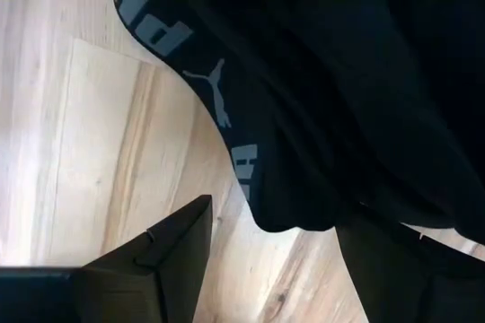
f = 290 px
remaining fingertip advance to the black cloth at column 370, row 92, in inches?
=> 0.5 inches
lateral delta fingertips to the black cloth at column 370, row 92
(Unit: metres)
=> right: 0.035 metres
